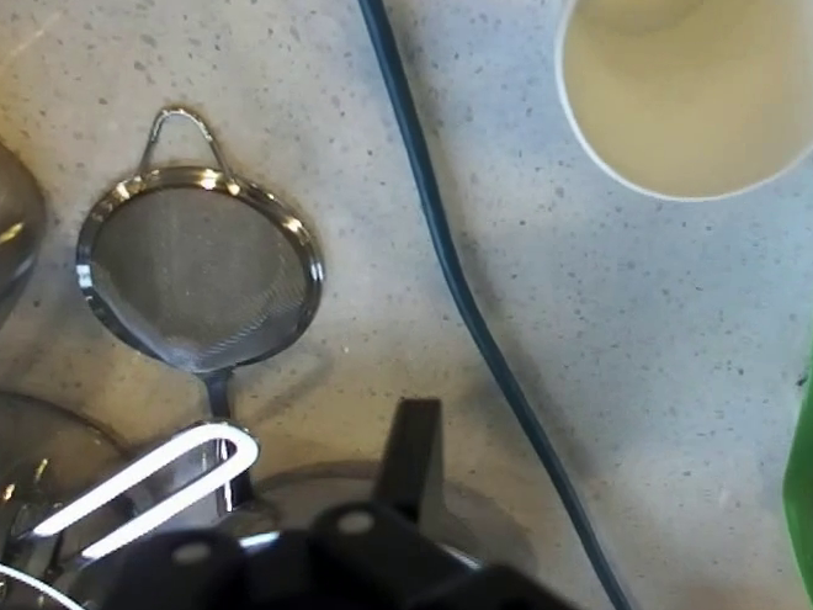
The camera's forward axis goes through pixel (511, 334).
<question>Tell me the coordinates of the strainer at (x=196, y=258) in the camera's frame of reference, where the axes are x right, y down, z forward, in m.</question>
<answer>-0.131, -0.031, 0.377</answer>
